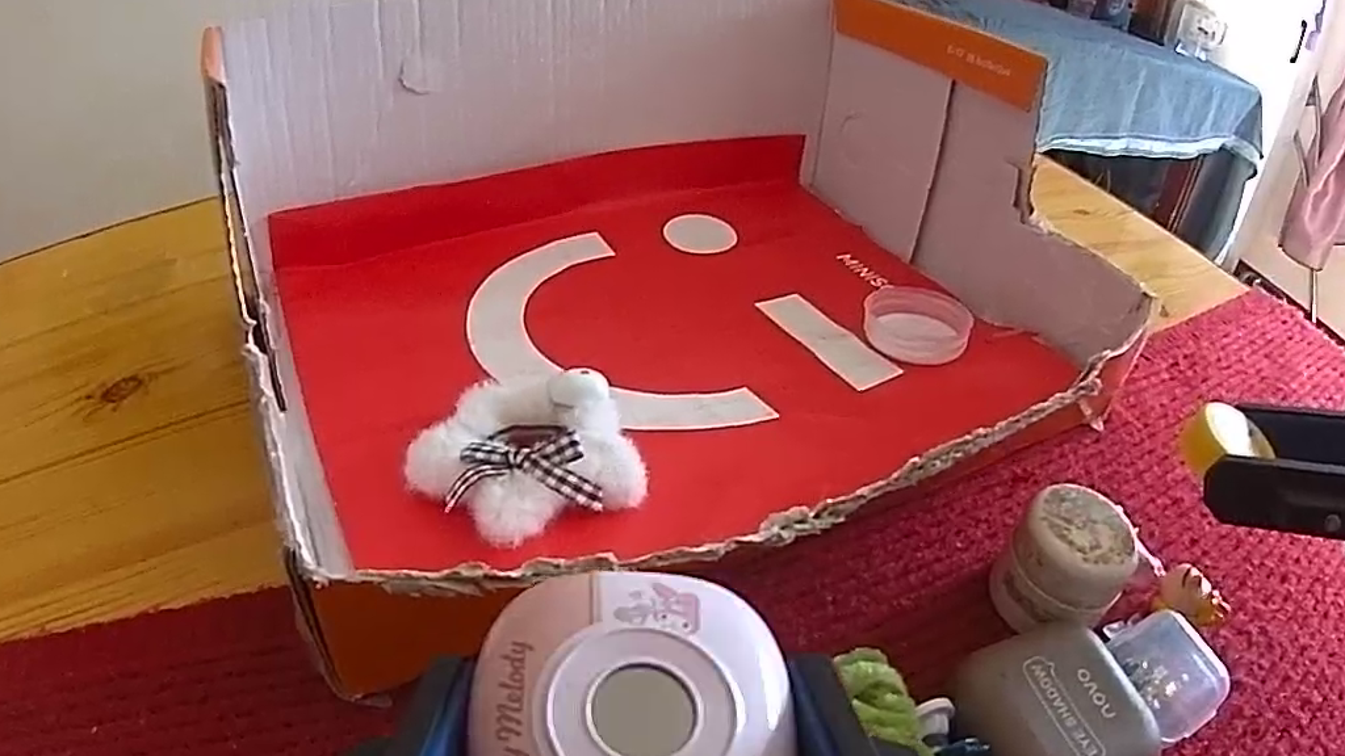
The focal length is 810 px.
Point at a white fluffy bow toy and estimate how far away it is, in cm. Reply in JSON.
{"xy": [515, 450], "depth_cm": 20.0}
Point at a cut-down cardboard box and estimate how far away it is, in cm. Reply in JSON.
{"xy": [895, 125], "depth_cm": 32.4}
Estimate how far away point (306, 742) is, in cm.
16.1
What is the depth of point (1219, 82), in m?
1.09
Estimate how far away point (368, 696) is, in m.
0.17
